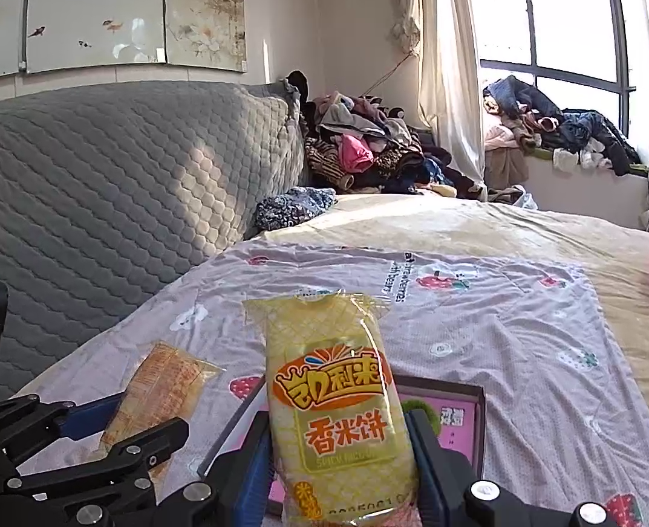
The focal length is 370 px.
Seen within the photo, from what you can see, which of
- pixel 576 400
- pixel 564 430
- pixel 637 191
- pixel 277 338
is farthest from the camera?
pixel 637 191

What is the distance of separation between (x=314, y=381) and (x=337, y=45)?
9.616 feet

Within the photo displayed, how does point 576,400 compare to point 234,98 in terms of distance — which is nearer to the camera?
point 576,400

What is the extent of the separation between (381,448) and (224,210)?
1203 millimetres

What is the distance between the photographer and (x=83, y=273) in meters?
0.715

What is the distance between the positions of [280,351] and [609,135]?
304.7cm

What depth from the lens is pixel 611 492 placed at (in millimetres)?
263

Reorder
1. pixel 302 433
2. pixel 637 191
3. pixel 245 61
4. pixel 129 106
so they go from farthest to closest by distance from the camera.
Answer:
pixel 637 191, pixel 245 61, pixel 129 106, pixel 302 433

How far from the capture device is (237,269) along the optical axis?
0.909m

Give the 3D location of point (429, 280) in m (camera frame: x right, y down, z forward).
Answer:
(0.231, 0.035, 0.795)

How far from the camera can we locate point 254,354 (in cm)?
59.2

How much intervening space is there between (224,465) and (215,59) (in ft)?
5.769

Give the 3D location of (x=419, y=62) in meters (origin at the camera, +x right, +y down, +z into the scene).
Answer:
(0.627, -1.431, 2.268)

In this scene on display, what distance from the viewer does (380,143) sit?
1891mm

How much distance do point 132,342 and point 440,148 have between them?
2041mm

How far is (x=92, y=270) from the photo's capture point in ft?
2.420

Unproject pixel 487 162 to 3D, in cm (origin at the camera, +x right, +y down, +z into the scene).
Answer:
(110.9, -74.0, 234.5)

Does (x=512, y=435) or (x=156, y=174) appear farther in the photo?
(x=156, y=174)

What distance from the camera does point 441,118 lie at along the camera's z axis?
7.506 feet

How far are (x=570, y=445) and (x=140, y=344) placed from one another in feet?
2.382

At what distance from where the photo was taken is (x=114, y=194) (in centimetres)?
81.2

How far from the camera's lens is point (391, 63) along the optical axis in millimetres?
2365
